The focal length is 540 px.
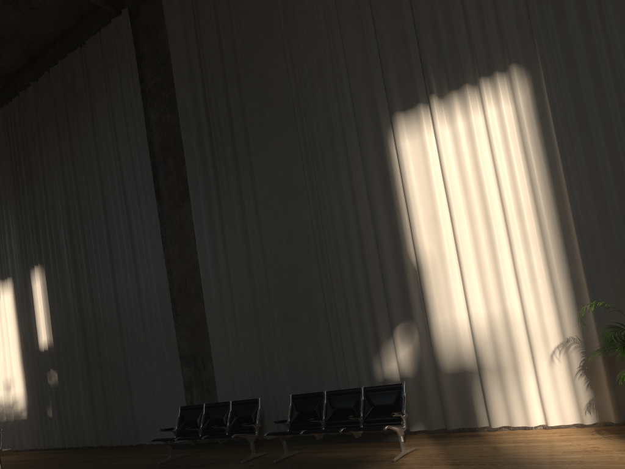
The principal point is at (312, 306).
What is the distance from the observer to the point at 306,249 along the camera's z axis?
8.34 metres

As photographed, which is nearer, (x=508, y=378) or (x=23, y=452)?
(x=508, y=378)

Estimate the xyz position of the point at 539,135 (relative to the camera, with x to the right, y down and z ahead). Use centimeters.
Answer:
(271, -205, 642)

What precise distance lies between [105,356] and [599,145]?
9749mm

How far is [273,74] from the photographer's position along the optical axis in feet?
28.3

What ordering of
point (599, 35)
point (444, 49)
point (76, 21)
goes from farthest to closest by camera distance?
point (76, 21)
point (444, 49)
point (599, 35)

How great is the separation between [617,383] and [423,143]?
3.80 meters

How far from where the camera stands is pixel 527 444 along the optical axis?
5.95 m

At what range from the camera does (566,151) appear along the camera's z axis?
624 centimetres

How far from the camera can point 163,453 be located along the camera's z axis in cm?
965

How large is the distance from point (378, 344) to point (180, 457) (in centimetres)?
392

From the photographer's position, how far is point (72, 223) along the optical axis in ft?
39.4

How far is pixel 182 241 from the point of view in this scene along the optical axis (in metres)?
10.2

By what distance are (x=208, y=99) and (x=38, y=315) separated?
703 centimetres

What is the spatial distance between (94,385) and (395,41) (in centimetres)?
900

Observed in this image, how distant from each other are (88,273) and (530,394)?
9.30m

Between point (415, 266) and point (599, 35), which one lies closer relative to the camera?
point (599, 35)

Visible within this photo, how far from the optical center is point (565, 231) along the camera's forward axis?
247 inches

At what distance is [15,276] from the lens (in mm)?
13442

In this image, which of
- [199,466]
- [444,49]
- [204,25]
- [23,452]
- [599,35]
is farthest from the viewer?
[23,452]

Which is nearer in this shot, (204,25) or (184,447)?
(184,447)

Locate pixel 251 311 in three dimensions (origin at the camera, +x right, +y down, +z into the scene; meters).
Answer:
(-1.01, 0.07, 8.95)

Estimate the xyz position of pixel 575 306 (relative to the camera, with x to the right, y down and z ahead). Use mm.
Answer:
(3066, -10, 6245)
